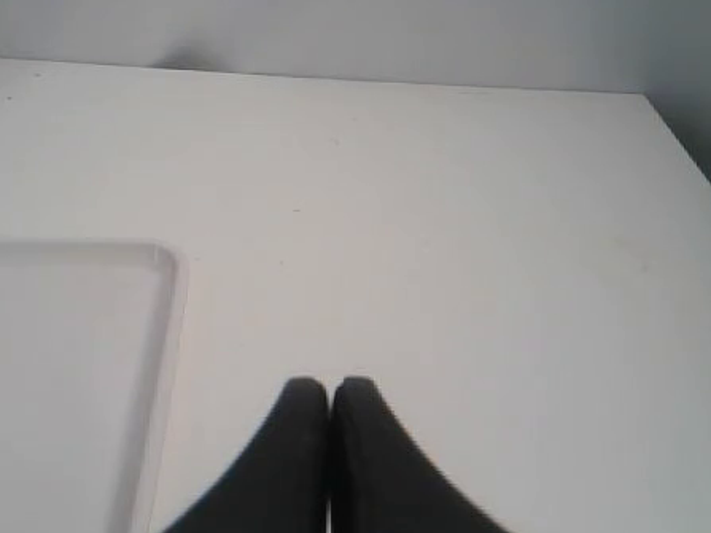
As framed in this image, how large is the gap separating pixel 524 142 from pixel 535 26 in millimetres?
127

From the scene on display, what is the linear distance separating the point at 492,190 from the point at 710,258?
14.7 centimetres

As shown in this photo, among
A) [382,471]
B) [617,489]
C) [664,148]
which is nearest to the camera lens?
[382,471]

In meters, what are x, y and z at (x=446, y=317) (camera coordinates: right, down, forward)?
(0.051, 0.029, 0.444)

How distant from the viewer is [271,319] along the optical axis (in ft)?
1.413

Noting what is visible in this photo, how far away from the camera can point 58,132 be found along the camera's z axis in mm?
601

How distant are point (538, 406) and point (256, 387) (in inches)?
5.43

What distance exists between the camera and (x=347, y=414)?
0.103 metres

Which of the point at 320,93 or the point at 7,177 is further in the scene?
the point at 320,93

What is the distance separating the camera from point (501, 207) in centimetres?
55.0

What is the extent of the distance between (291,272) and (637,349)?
0.197m

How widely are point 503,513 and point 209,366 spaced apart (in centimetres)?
15.7

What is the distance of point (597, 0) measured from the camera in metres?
0.684

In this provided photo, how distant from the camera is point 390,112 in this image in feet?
2.213

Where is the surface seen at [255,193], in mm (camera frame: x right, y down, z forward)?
(-70, -51, 543)

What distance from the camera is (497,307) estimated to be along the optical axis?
45.5 centimetres

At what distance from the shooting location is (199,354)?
1.318 feet

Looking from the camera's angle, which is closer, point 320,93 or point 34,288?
point 34,288

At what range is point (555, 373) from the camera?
0.412 metres

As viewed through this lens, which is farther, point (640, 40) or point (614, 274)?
point (640, 40)

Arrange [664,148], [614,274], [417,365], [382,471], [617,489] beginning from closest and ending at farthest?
[382,471]
[617,489]
[417,365]
[614,274]
[664,148]

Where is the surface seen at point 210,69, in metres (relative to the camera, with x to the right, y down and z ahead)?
(-0.136, -0.185, 0.727)

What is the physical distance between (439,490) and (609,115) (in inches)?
26.31
